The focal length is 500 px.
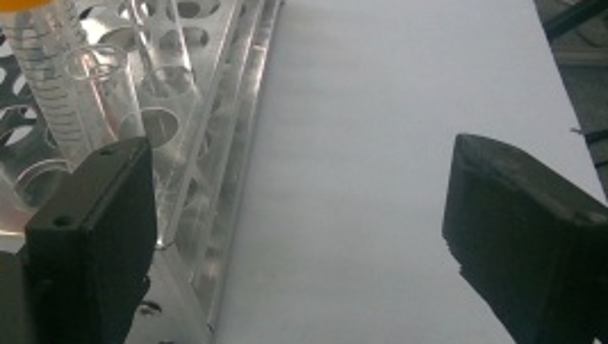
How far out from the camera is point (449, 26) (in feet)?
1.024

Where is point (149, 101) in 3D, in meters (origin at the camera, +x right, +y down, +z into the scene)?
(-0.050, -0.023, 0.157)

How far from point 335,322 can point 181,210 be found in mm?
81

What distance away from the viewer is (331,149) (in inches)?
9.61

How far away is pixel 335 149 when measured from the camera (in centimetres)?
24.4

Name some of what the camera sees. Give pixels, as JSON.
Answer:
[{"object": "uncapped clear tube", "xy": [151, 14]}]

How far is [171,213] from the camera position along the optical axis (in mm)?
130

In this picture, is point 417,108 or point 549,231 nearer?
point 549,231

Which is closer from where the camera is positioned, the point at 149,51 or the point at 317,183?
the point at 149,51

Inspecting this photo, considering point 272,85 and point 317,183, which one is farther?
point 272,85

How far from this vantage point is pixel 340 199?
224 millimetres

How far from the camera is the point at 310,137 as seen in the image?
0.821 ft

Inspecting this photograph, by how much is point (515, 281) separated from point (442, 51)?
234mm

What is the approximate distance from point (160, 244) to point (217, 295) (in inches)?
2.53

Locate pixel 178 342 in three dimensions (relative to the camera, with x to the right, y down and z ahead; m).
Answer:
(-0.043, 0.059, 0.168)

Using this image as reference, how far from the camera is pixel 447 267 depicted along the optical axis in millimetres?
200

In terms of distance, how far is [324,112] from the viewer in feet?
0.859

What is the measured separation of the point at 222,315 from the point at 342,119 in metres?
0.120
